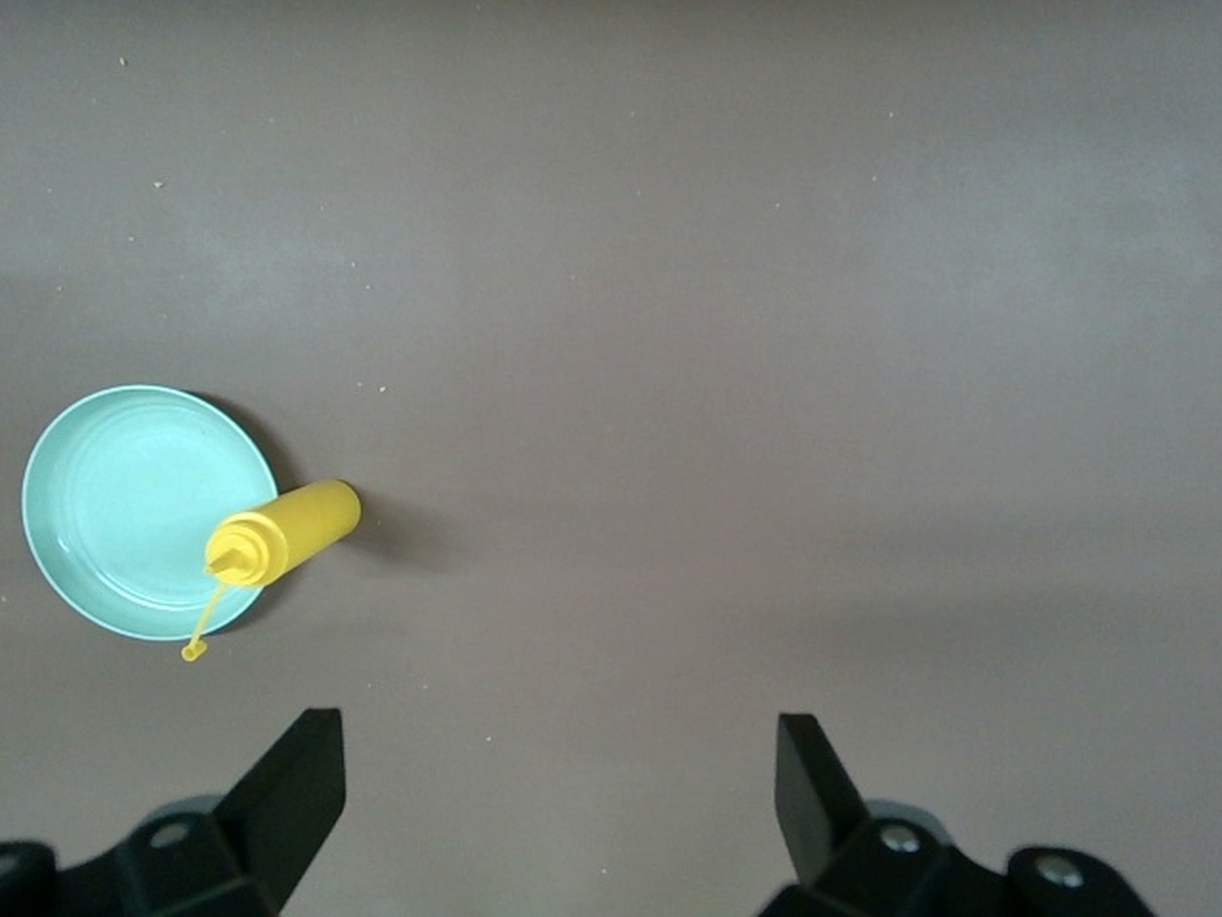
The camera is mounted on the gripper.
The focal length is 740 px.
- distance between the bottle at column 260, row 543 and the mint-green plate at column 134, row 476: 220 mm
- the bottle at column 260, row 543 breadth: 42 mm
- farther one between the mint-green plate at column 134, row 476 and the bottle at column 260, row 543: the mint-green plate
